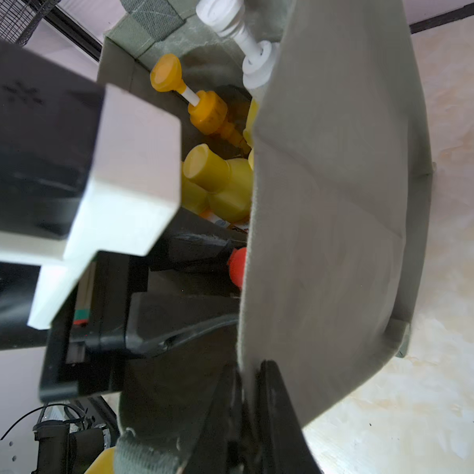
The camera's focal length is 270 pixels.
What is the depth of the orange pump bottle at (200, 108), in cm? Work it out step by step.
True span ≈ 3.3 cm
Edges: (190, 120), (215, 93)
Span in the image = √((215 - 190)² + (120 - 93)²) = 37 px
Depth = focal length · true span / span in the image = 270 · 3.3 / 37 = 24.1 cm
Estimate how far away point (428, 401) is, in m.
0.262
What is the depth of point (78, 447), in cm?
45.2
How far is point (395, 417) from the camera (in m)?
0.273
